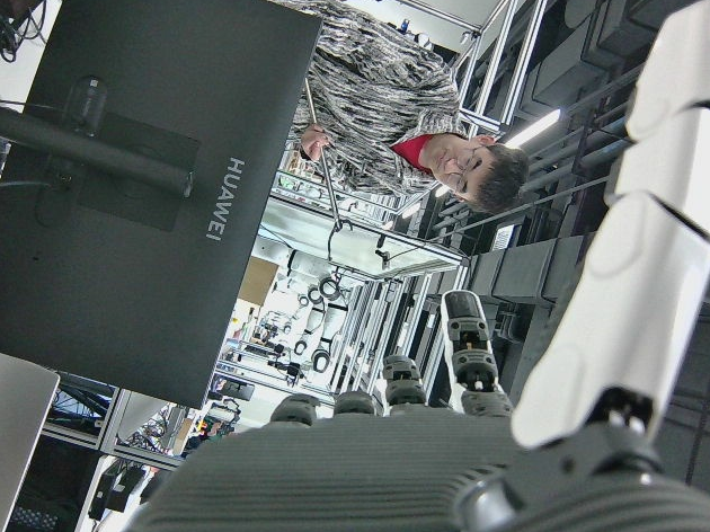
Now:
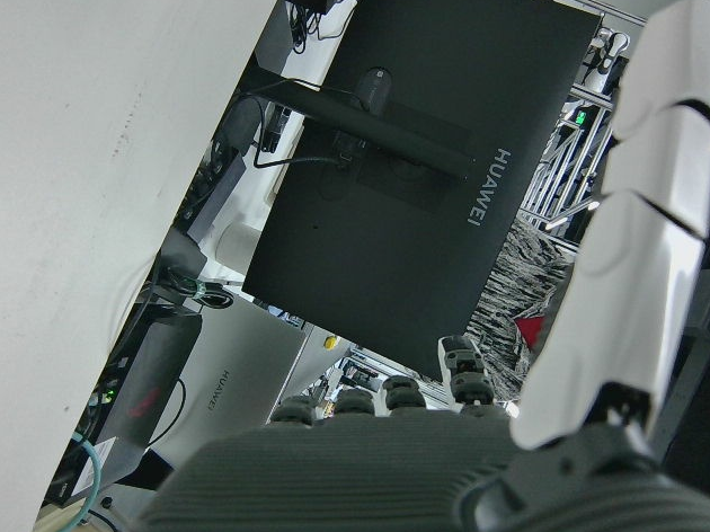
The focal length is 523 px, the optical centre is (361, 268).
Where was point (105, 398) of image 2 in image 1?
out of view
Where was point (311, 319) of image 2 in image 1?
[43, 360]
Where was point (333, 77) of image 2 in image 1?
[38, 91]
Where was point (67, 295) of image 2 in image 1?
out of view
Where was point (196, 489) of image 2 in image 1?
on the gripper
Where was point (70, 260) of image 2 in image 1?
out of view
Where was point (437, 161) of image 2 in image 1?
[151, 177]
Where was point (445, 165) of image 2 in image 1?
[160, 180]
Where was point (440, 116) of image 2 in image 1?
[165, 126]
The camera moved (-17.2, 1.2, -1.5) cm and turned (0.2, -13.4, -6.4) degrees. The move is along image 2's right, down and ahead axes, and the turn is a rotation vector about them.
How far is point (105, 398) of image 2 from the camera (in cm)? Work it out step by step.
Same point in image 1: out of view, so can't triangulate
Depth ≈ 63.9 cm
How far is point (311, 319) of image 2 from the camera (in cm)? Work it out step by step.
Same point in image 1: (43, 360)
Lens distortion: small
Without the rotation = (43, 360) rotated by (-0.2, 13.4, 6.4) degrees = (185, 326)
Shift in x = 185 - 311 = -126 px
Pixels from centre = 185 - 361 = -176 px
Depth = (focal length * move right - pixels from centre * move ahead) / shift = (523 * (-17.2) - (-176) * (-1.5)) / (-126) = (-8995.6 - 264) / (-126) = -9259.6 / (-126) = 73.5 cm
